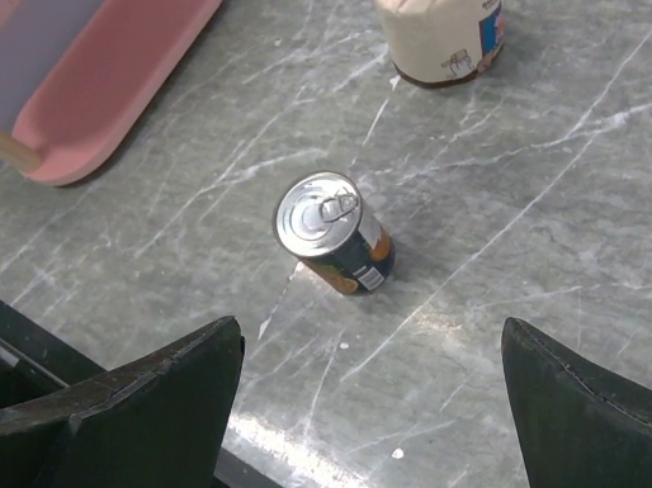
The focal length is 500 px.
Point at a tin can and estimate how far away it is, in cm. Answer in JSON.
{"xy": [325, 223], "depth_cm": 38.6}
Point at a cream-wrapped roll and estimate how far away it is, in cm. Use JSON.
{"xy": [442, 12], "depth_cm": 43.2}
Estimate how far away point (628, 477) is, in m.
0.069
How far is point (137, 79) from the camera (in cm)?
62.6
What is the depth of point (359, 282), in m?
0.440
